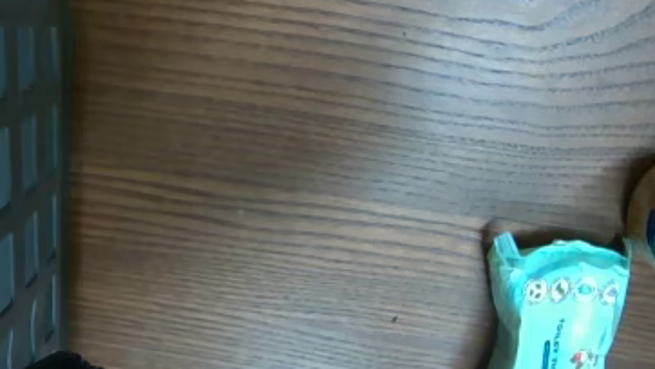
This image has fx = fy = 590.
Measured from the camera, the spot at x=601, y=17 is 270 mm away.
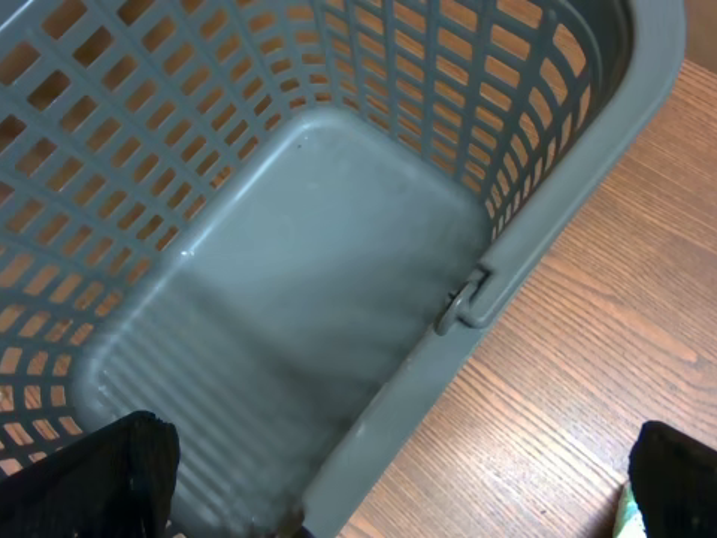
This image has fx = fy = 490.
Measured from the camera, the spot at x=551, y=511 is 377 mm away.
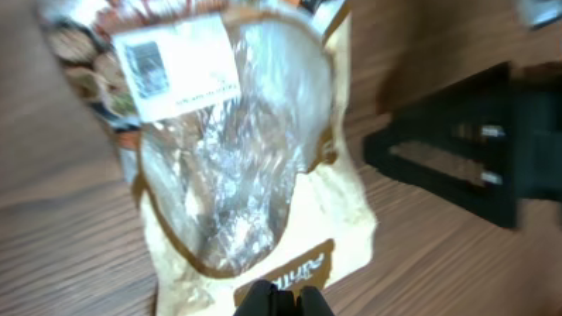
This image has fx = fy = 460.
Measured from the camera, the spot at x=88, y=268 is 240 mm away.
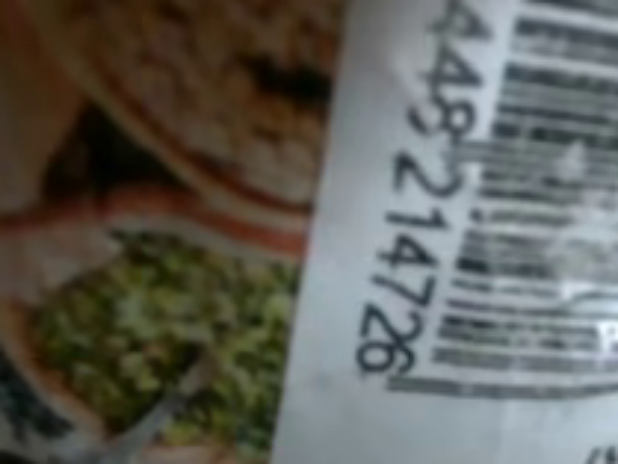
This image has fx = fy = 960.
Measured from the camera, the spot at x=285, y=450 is 73 mm away.
